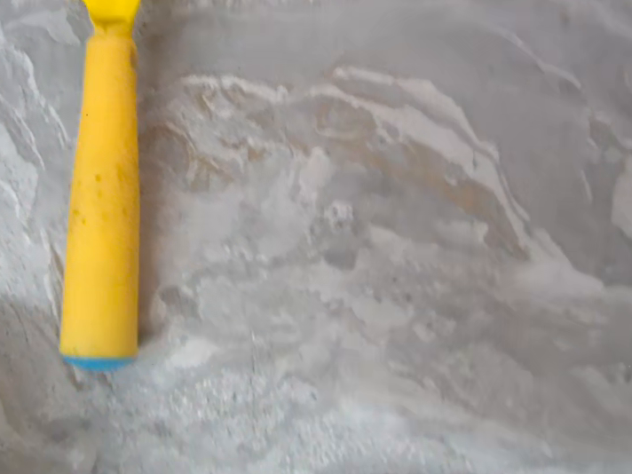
camera to the spot at x=317, y=322 distance pls
Options: 2.0 inches | 3.9 inches | 7.4 inches
Answer: 7.4 inches
What's the camera depth reading for the spot at x=116, y=394?
Options: 1.8 inches | 3.7 inches | 0.9 inches | 7.6 inches
Answer: 7.6 inches
I want to know how far the spot at x=103, y=208 is from the camera.
Options: 7.0 inches | 10.3 inches
Answer: 7.0 inches
Depth reading at the spot at x=612, y=201?
Options: 12.1 inches | 7.3 inches | 19.9 inches
Answer: 7.3 inches
